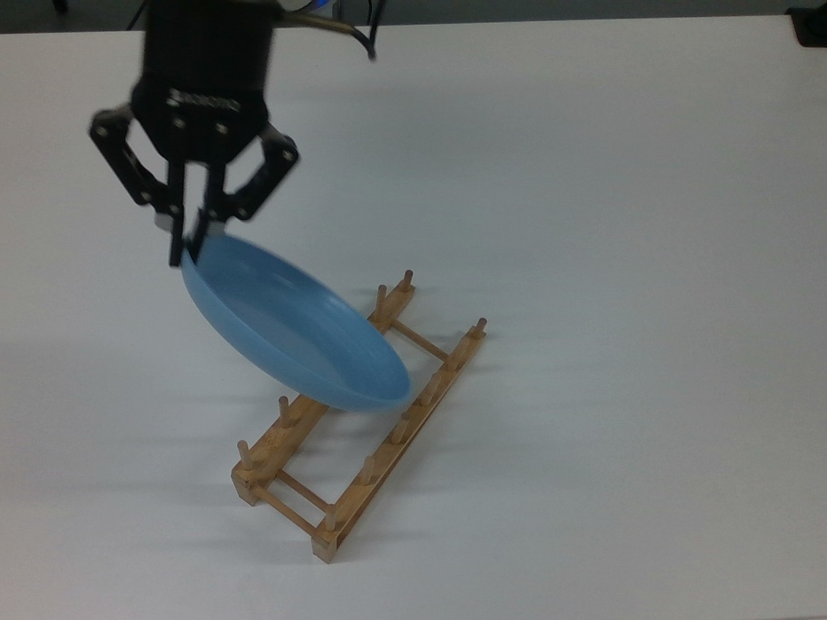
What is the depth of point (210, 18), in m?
0.424
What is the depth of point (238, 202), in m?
0.504
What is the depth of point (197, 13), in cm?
42.3
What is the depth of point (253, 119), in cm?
48.1
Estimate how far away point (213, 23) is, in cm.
42.6
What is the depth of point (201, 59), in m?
0.434
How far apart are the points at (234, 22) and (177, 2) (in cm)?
3.2
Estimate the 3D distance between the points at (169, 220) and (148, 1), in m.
0.133
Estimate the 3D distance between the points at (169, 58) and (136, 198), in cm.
9.4
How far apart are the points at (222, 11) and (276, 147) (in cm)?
9.6
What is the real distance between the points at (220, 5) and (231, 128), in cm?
7.3
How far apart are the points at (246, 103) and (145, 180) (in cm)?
7.9
